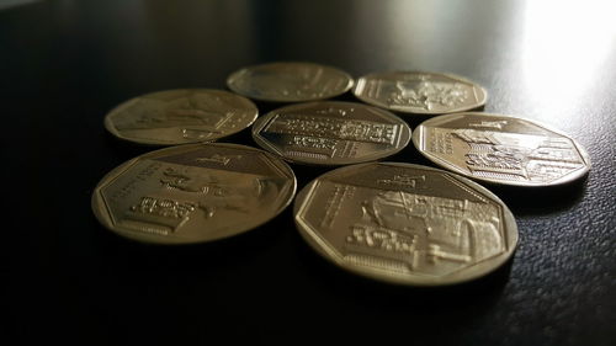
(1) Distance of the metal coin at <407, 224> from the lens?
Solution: about 3 in
